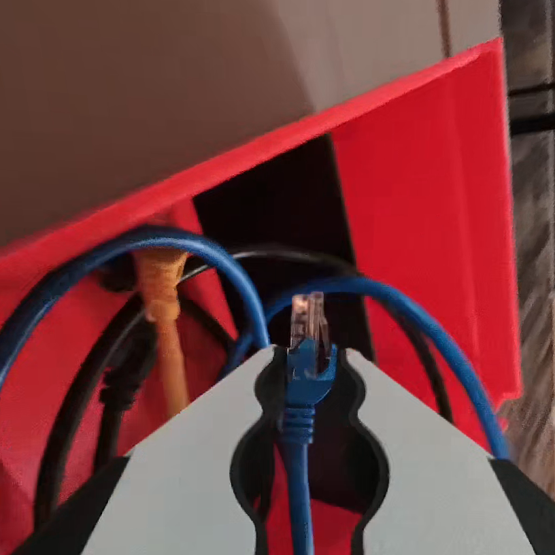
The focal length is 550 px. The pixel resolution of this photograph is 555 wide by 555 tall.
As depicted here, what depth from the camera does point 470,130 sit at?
0.312m

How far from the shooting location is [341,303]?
0.745 feet

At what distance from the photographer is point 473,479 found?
0.084m

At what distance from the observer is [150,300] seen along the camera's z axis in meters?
0.155

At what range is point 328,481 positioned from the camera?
0.278 metres

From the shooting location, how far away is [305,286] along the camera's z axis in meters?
0.211
